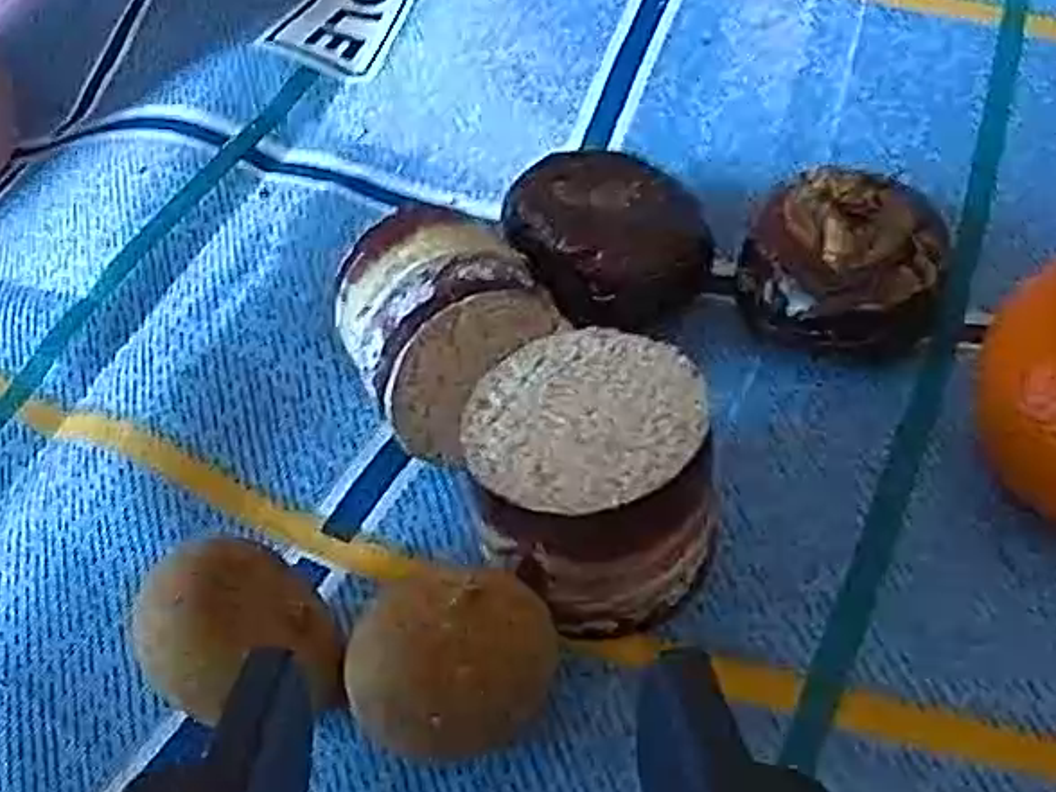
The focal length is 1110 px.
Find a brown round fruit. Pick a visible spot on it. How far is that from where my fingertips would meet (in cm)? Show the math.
Where the fingertips would meet: pixel (474, 696), depth ~ 12.9 cm
Brown round fruit: pixel (218, 595), depth ~ 14.2 cm
Forward = object depth - fingertip depth = 14.2 - 12.9 = 1.3 cm
Right of the fingertips ~ -3.4 cm
Down from the fingertips ~ -1.0 cm
Total distance = sqrt(forward**2 + right**2 + down**2) = sqrt(1.3**2 + (-3.4)**2 + (-1.0)**2) = 3.8 cm
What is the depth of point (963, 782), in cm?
12.6
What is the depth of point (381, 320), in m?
0.17
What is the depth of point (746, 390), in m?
0.18
